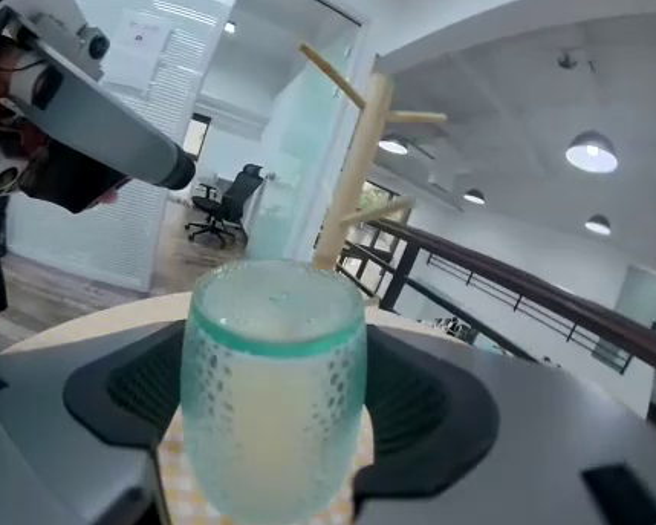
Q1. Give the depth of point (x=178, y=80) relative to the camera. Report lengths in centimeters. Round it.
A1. About 87 centimeters.

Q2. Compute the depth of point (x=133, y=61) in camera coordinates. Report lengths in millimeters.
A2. Close to 686 millimeters.

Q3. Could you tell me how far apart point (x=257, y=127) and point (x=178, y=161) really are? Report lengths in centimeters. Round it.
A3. ~451 centimeters

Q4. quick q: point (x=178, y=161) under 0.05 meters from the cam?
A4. nope

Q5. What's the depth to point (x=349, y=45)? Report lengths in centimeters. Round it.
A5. I'd say 129 centimeters.

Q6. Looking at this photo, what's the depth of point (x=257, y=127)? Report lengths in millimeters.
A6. Looks like 3682 millimeters.

